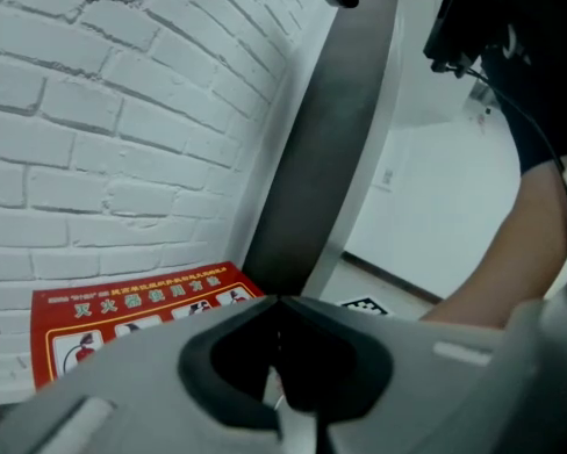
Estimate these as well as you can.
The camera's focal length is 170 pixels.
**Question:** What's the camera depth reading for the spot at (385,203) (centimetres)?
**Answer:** 245.6

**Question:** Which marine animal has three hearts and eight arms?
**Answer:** The octopus has three hearts and eight arms.

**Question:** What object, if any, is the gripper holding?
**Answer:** The gripper doesn't appear to be holding any object.

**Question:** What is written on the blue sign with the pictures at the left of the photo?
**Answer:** The sign is red, not blue, and its Chinese heading says how to use a fire extinguisher.

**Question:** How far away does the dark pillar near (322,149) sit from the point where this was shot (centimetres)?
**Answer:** 39.7

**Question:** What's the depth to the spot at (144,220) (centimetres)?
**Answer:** 26.0

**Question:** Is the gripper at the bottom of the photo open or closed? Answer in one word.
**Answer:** Closed

